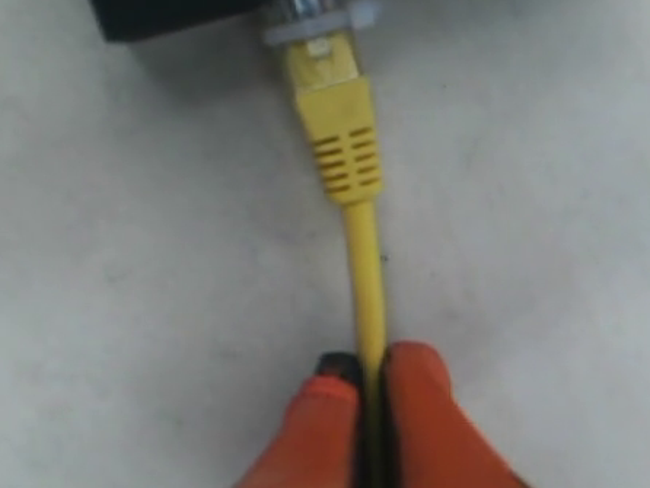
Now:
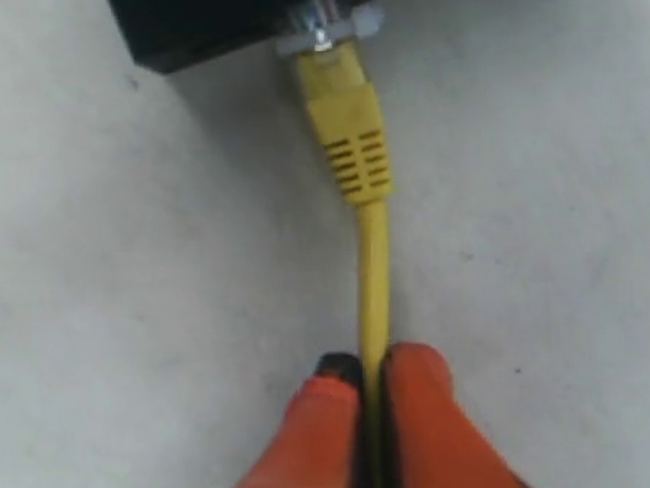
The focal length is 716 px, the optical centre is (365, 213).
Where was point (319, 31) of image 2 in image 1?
moved
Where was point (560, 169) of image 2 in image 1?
[442, 45]
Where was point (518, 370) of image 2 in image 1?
[394, 264]
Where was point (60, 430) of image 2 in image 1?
out of view
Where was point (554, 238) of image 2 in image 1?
[434, 121]
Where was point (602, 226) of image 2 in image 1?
[486, 109]
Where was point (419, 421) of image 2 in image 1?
on the gripper
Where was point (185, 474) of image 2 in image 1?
[22, 380]
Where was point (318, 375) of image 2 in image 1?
on the gripper
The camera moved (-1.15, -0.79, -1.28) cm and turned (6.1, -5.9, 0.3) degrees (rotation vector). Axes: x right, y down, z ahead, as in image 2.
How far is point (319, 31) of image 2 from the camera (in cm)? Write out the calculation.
In image 1: it moved, so can't triangulate
Depth ≈ 10.3 cm
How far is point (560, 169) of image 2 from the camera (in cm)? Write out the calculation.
In image 1: (442, 45)
Lens distortion: small
With the camera's turn undone = (442, 45) rotated by (-6.1, 5.9, -0.3) degrees = (515, 121)
Parallax in y = 121 - 169 = -48 px
Pixels from centre = 121 - 213 = -92 px
Depth = (focal length × move down - pixels from centre × move ahead) / parallax = (716 × (-0.79) - (-92) × (-1.28)) / (-48) = (-565.64 - 117.76) / (-48) = -683.4 / (-48) = 14.2 cm
